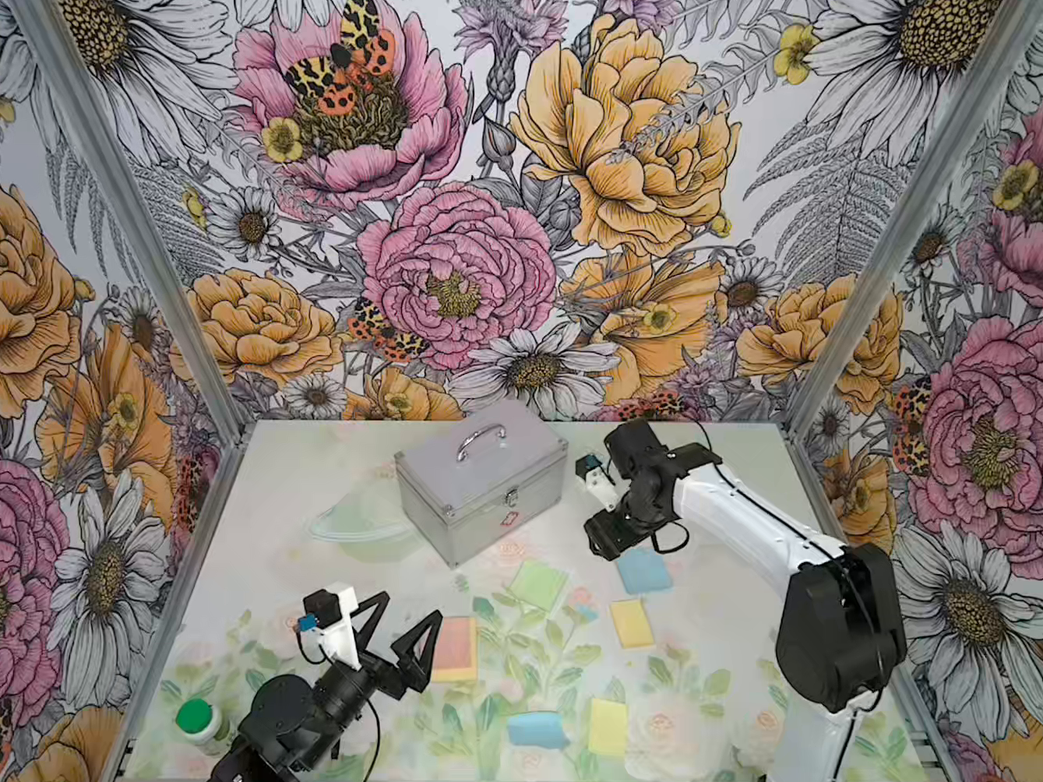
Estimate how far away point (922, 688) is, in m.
0.929
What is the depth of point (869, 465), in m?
1.049
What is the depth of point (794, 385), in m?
1.212
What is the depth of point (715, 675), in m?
0.905
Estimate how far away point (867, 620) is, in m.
0.533
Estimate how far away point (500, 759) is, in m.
0.827
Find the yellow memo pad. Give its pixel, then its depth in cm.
(608, 732), 85.1 cm
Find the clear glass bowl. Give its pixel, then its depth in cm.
(375, 524), 108.0 cm
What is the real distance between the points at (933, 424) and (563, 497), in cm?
58.8
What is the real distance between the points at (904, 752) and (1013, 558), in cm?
30.5
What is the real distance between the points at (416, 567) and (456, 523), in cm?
15.4
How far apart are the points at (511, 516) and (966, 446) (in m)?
0.676
